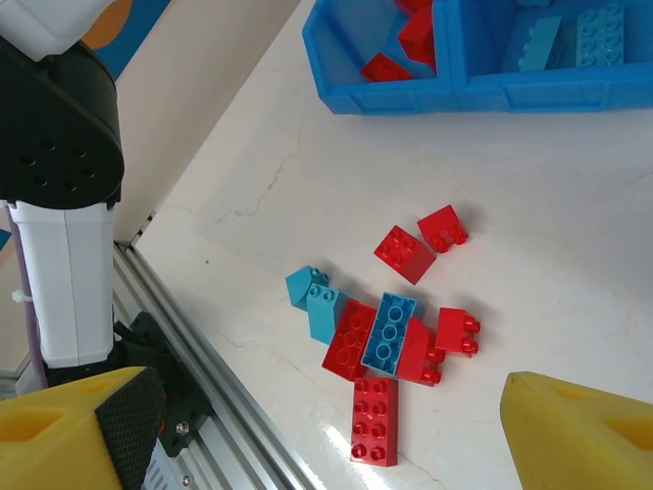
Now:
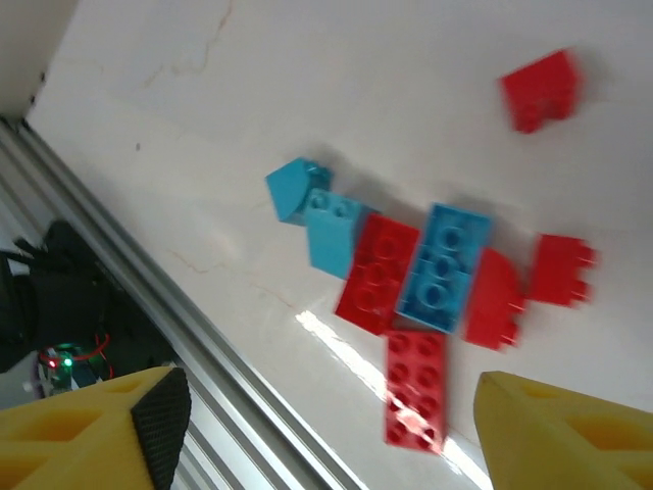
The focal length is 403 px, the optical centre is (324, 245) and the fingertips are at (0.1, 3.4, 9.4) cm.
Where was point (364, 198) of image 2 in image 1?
[349, 293]
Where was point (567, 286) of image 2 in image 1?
[458, 341]
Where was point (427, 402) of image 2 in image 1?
[378, 426]
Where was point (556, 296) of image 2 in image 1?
[452, 347]
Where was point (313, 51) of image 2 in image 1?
[323, 203]
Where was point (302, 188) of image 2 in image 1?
[307, 284]
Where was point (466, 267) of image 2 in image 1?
[404, 333]
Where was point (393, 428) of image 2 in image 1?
[356, 447]
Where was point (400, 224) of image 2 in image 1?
[364, 305]
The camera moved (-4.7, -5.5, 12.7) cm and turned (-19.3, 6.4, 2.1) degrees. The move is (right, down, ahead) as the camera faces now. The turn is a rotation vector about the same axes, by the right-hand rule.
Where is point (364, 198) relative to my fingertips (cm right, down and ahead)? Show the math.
Match in image 1: (349, 293)
Lens distortion: small
Corrected for the turn = (349, 293) rotated by (19.3, -6.4, -2.1) degrees = (303, 155)
Shift in x = 303 − 364 = -61 px
Pixels from centre = 303 − 324 = -21 px
Depth = (focal length × move right − pixels from centre × move ahead) ÷ shift = (403 × (-4.7) − (-21) × 12.7) ÷ (-61) = (-1894.1 − (-266.7)) ÷ (-61) = -1627.4 ÷ (-61) = 26.7 cm
Right of the camera = (x − centre x) × depth ÷ focal length = (364 − 324) × 26.7 ÷ 403 = 2.7 cm
Down from the camera = (y − centre y) × depth ÷ focal length = (198 − 245) × 26.7 ÷ 403 = -3.1 cm
Offset = (right, down, depth) − fingertips = (2.7, -3.1, 26.7) − (0.1, 3.4, 9.4) = (2.6, -6.5, 17.3) cm
If I closed now, would that point be between the fingertips? no
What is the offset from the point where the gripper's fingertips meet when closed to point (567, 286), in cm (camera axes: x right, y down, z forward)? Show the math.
Match in image 1: (458, 341)
Lens distortion: small
Corrected for the turn = (458, 341) rotated by (19.3, -6.4, -2.1) degrees = (408, 199)
Shift in x = 408 − 567 = -159 px
Pixels from centre = 408 − 324 = 84 px
Depth = (focal length × move right − pixels from centre × move ahead) ÷ shift = (403 × (-4.7) − 84 × 12.7) ÷ (-159) = (-1894.1 − 1066.8) ÷ (-159) = -2960.9 ÷ (-159) = 18.6 cm
Right of the camera ≈ 11.4 cm
Down from the camera ≈ 1.9 cm
Offset = (right, down, depth) − fingertips = (11.4, 1.9, 18.6) − (0.1, 3.4, 9.4) = (11.3, -1.5, 9.2) cm
If I closed now, would that point be between the fingertips? no
